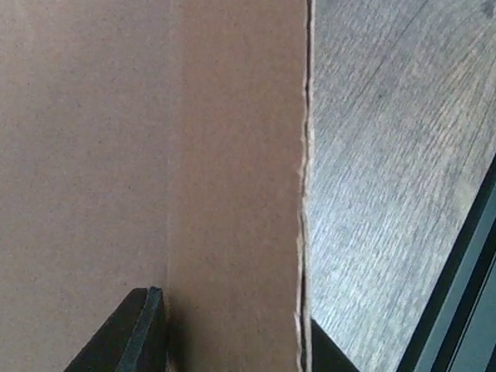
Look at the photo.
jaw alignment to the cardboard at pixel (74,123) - left 32 millimeters; up 26 millimeters
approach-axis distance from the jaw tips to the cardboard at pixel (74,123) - 35 millimeters
